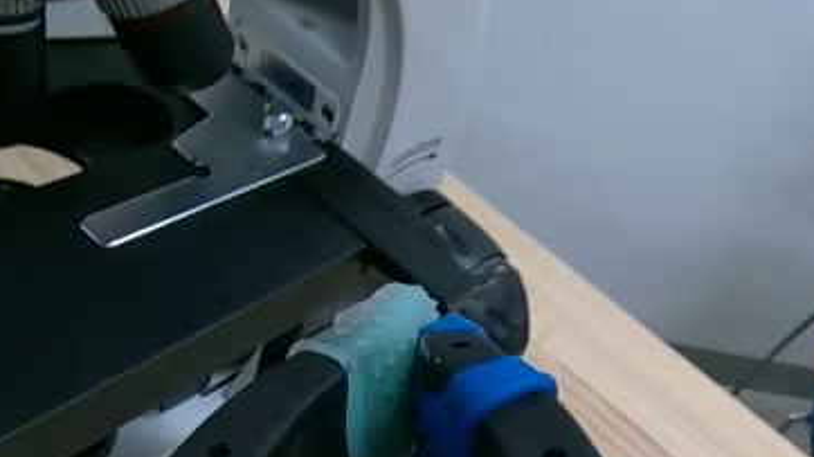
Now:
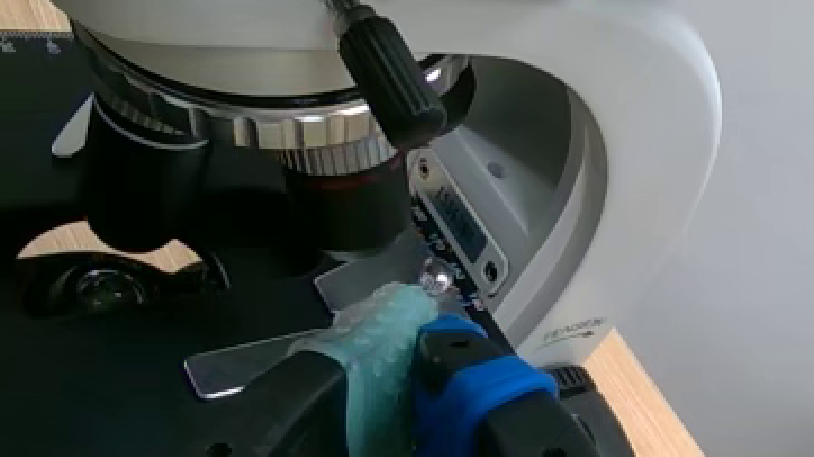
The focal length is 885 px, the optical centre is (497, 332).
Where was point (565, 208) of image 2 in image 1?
[370, 34]
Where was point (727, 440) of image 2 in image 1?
[619, 296]
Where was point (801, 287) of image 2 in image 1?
[644, 131]
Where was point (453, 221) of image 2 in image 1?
[282, 82]
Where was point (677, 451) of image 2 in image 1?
[559, 281]
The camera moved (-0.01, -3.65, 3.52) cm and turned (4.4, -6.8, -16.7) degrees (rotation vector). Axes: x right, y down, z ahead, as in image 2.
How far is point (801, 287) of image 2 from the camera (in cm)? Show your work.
Same point in image 1: (644, 131)
Lens distortion: small
With the camera's turn undone = (644, 131) rotated by (-4.4, 6.8, 16.7) degrees = (794, 262)
Shift in y = 262 - 287 = -25 px
Pixels from centre = 262 - 332 = -70 px
Depth = (focal length * move down - pixels from centre * move ahead) / shift = (885 * (-3.65) - (-70) * 3.52) / (-25) = (-3230.25 - (-246.4)) / (-25) = -2983.85 / (-25) = 119.4 cm
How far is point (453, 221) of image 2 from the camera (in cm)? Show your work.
Same point in image 1: (282, 82)
Lens distortion: small
With the camera's turn undone = (282, 82) rotated by (-4.4, 6.8, 16.7) degrees = (460, 122)
Shift in y = 122 - 221 = -99 px
Pixels from centre = 122 - 332 = -210 px
Depth = (focal length * move down - pixels from centre * move ahead) / shift = (885 * (-3.65) - (-210) * 3.52) / (-99) = (-3230.25 - (-739.2)) / (-99) = -2491.05 / (-99) = 25.2 cm
